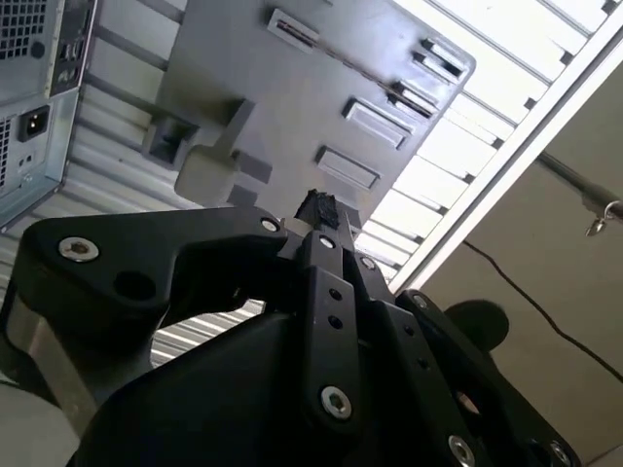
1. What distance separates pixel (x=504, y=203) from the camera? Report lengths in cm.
130.8 cm from the camera.
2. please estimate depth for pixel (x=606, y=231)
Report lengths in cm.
About 137.2 cm.
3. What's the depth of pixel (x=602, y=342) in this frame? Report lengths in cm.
That's 169.0 cm.
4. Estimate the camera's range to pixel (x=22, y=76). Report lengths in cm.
Estimated at 23.5 cm.
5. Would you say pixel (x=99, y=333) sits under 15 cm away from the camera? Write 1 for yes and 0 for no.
1
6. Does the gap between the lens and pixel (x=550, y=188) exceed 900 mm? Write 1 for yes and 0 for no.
1
